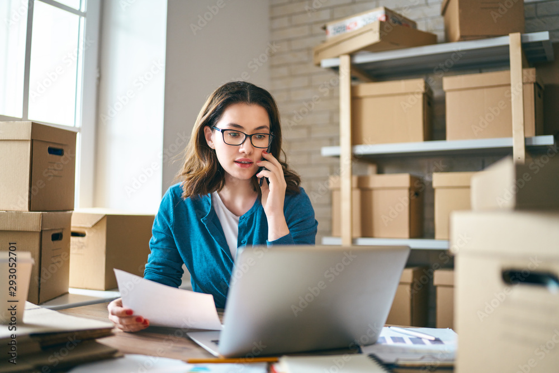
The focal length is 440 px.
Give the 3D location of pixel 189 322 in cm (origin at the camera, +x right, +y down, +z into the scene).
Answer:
(-17, 26, 84)

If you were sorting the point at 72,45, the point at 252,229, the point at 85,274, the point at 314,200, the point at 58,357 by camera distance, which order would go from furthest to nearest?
the point at 314,200 > the point at 72,45 > the point at 85,274 > the point at 252,229 > the point at 58,357

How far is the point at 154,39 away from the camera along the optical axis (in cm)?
215

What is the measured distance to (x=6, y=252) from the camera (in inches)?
28.5

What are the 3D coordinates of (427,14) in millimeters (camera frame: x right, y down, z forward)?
(833, -966, 2455)

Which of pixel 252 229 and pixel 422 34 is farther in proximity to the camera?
pixel 422 34

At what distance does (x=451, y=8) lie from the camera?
2.04m

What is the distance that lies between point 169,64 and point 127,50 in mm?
248

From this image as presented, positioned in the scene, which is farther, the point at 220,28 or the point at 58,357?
the point at 220,28

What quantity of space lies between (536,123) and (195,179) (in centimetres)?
149

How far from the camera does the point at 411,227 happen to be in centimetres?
211

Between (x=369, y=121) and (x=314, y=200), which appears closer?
(x=369, y=121)

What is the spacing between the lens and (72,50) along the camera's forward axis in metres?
2.12

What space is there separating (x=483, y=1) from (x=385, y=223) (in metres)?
1.07

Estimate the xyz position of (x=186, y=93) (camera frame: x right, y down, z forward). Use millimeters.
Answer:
(-475, -477, 2248)

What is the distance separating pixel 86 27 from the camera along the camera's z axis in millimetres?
2172

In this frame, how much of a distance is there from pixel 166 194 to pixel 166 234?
0.47ft

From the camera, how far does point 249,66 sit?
107 inches

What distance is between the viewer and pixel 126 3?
2.21 m

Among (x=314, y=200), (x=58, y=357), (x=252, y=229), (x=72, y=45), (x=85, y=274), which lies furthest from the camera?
(x=314, y=200)

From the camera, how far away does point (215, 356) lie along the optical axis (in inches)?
28.2

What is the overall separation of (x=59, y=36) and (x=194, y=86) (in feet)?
2.15

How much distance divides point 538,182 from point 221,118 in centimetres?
104
